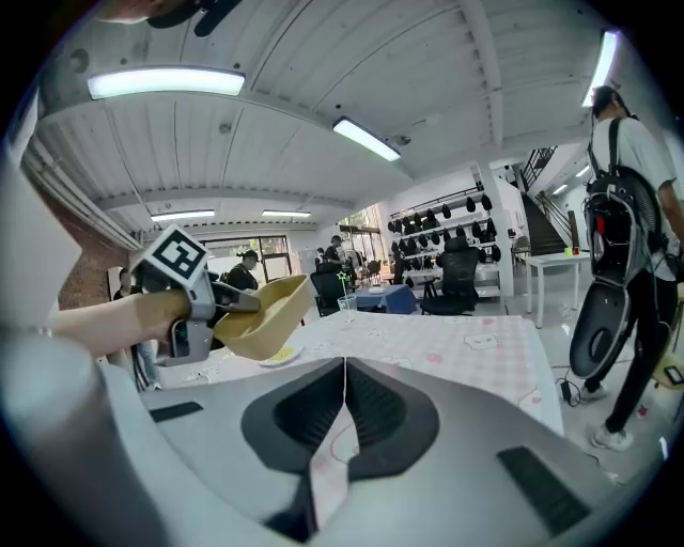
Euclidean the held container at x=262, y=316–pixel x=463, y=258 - 6.7 feet
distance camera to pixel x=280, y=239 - 16.8 feet
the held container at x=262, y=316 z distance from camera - 0.9 feet
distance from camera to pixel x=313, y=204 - 12.8 feet
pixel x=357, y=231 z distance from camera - 17.3 feet
